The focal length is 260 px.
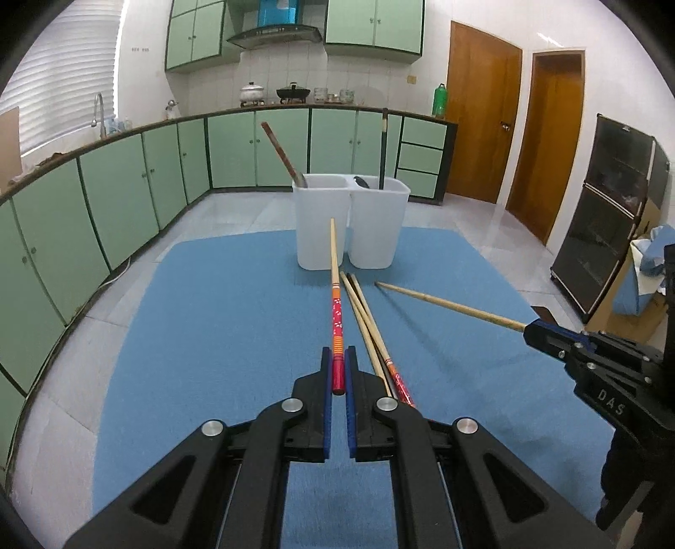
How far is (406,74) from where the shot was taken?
1.75 metres

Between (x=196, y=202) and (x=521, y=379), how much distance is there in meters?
2.37

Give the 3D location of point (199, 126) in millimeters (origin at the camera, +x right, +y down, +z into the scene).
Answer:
(-1135, -1339, 1614)

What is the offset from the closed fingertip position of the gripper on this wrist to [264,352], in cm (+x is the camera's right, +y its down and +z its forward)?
(-7.4, 3.2, 12.4)

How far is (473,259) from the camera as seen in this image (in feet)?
1.43

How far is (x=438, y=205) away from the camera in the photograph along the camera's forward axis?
6.954ft

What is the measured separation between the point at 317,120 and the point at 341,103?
26.4cm

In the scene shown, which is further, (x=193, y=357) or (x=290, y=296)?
(x=290, y=296)

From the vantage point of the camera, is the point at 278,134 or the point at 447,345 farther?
the point at 278,134

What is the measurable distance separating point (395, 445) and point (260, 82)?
2796 millimetres

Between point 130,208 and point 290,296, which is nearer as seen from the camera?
point 290,296

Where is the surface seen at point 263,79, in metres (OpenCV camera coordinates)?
(-0.707, -2.005, 1.821)

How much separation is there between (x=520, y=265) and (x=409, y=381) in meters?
1.69

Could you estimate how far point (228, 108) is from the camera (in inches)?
78.29

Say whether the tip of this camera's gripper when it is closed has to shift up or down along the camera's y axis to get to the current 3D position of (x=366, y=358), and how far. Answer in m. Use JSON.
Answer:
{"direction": "down", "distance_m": 0.037}

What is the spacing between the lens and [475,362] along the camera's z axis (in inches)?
10.09

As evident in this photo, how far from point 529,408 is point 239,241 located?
487 millimetres

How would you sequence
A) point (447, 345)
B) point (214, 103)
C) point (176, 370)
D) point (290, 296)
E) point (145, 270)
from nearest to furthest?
point (176, 370), point (447, 345), point (290, 296), point (145, 270), point (214, 103)

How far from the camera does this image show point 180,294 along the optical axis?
1.019ft

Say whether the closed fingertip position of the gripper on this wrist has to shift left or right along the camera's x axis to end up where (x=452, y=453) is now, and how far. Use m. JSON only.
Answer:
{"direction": "right", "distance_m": 0.035}

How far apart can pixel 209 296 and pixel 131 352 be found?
0.426ft

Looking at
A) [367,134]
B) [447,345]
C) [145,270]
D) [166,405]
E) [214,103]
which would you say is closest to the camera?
[166,405]

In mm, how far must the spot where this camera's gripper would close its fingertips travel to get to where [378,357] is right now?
141

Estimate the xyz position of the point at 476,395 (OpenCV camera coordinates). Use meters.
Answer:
(0.144, 0.110, 0.223)

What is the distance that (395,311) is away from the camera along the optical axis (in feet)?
1.03

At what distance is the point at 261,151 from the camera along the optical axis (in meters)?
1.88

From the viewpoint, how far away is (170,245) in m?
1.37
